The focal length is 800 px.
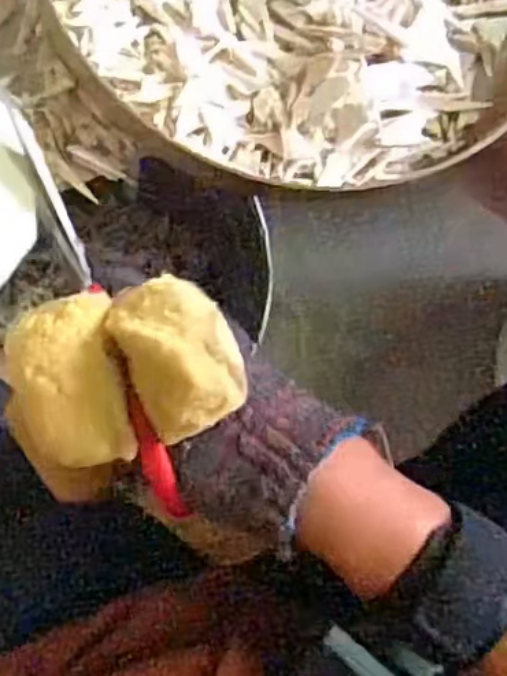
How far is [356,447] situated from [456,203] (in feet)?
2.014

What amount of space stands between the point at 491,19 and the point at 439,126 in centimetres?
6.9

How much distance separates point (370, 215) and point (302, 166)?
1.681 feet

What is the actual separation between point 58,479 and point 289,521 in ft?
0.373

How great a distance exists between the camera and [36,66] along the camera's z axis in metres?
0.412

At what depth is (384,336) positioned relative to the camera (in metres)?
0.935

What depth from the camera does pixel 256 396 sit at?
1.005ft

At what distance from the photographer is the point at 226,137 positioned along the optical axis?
0.416m

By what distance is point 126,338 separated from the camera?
0.269 metres

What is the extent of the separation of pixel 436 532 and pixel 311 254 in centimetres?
67.7

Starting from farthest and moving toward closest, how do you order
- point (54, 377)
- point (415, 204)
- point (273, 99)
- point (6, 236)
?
point (415, 204)
point (273, 99)
point (6, 236)
point (54, 377)

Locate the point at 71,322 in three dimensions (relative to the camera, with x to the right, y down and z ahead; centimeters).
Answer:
(-6.3, -0.5, 27.0)

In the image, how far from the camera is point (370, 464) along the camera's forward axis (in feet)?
1.028

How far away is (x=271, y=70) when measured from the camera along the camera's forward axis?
42.4 centimetres

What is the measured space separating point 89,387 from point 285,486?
79 mm

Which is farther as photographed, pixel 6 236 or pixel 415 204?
pixel 415 204

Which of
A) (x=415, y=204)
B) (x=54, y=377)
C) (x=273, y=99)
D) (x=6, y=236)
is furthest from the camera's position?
(x=415, y=204)

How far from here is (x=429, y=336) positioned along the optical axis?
911 millimetres

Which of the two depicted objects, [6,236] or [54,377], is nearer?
[54,377]

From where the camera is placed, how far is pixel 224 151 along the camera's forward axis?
41.6cm

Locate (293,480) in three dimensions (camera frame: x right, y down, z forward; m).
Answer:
(0.013, 0.050, 0.293)

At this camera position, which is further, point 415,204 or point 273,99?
point 415,204

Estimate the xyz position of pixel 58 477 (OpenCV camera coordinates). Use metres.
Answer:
(-0.087, 0.061, 0.349)
